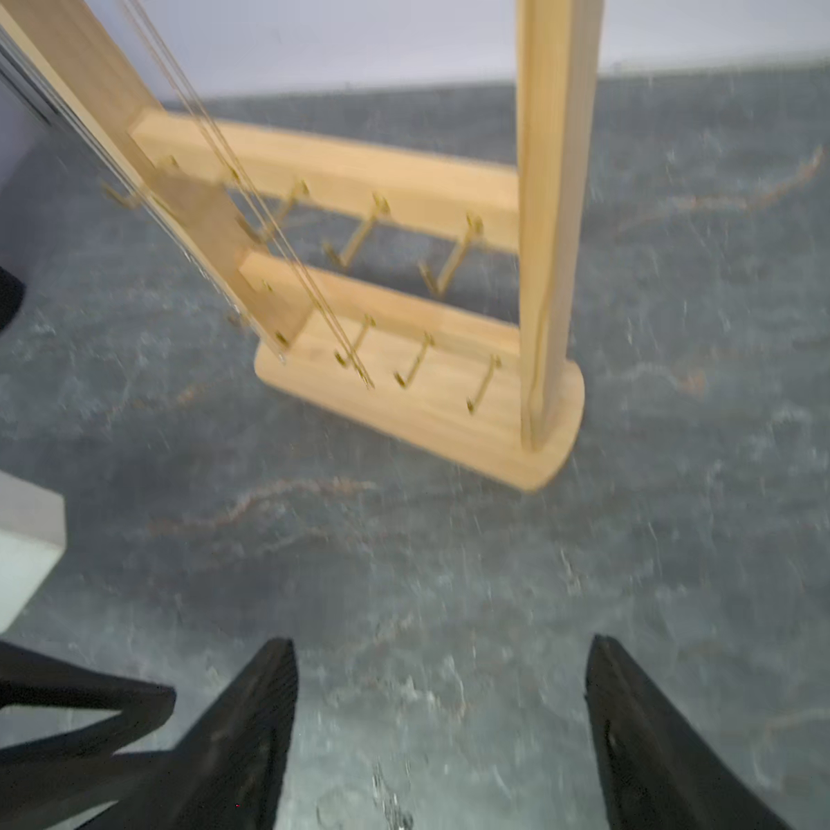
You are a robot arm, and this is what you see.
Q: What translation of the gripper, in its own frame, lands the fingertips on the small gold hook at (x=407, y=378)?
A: Left 0.023 meters; down 0.046 meters; forward 0.242 meters.
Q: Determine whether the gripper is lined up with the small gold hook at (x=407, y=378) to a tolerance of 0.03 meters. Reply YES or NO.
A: NO.
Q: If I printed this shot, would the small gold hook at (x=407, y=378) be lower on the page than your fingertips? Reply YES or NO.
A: NO.
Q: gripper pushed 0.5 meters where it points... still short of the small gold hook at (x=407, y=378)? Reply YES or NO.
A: NO.
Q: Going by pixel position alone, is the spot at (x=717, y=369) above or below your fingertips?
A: Above.
